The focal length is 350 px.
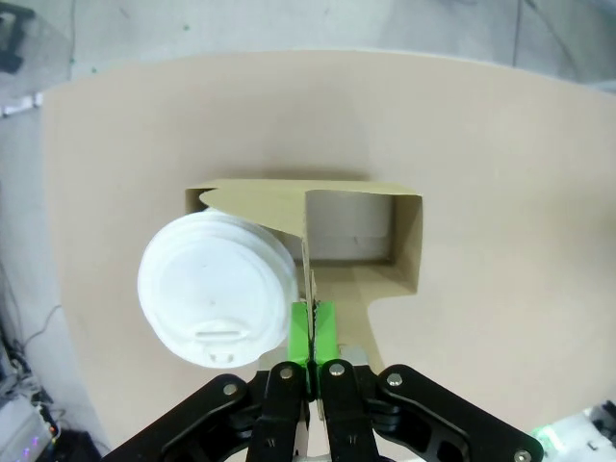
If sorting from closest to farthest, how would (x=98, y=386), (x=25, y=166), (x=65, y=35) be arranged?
(x=98, y=386) < (x=65, y=35) < (x=25, y=166)

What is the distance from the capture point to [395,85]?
367 millimetres

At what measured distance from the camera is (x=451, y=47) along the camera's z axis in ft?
3.814

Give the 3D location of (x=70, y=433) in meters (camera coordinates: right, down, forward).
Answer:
(-1.384, 1.153, 1.463)

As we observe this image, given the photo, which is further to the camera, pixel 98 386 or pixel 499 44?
pixel 499 44

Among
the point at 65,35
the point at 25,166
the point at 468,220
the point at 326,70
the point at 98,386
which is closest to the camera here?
the point at 326,70

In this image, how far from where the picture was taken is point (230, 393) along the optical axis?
96 mm

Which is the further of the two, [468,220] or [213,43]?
[213,43]

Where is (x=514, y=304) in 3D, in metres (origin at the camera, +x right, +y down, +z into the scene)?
(0.292, 0.097, 0.428)

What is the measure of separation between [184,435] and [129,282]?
0.379m

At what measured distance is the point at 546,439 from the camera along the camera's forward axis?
2.145ft

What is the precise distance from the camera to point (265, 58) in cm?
35.7

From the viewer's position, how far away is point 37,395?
135.7 cm

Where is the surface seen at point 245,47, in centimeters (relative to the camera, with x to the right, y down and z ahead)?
(-22.8, -69.6, 114.9)

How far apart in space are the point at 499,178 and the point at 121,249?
0.484 metres

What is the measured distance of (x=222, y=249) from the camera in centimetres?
23.3

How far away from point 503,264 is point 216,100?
41.5 centimetres

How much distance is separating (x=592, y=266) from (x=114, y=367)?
2.454 feet

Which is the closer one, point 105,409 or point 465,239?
point 465,239

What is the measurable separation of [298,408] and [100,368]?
1.584ft

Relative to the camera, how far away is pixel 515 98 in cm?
37.1

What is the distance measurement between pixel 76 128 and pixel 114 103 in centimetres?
6.4

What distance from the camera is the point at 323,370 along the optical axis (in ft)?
0.343
